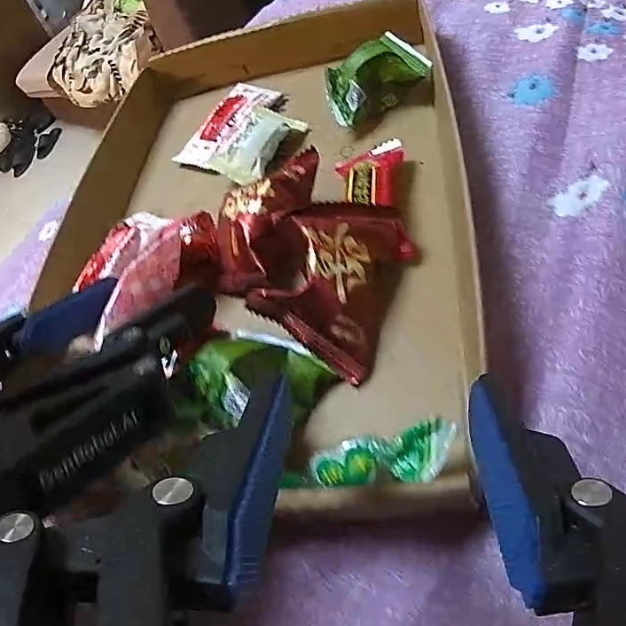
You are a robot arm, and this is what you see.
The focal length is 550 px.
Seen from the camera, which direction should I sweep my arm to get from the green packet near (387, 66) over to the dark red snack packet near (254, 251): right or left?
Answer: Left
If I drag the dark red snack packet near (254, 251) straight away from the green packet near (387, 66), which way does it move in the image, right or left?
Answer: Left
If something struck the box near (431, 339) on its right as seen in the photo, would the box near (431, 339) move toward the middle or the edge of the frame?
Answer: The middle
